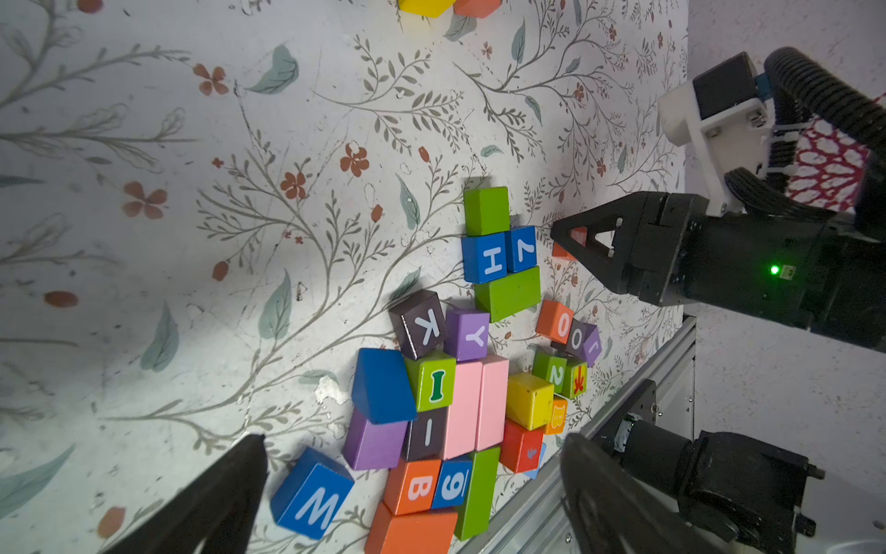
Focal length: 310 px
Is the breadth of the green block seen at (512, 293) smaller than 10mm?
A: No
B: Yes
A
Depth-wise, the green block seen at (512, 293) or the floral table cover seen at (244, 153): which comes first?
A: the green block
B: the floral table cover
B
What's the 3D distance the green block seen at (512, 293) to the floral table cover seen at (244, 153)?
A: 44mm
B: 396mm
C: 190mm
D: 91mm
C
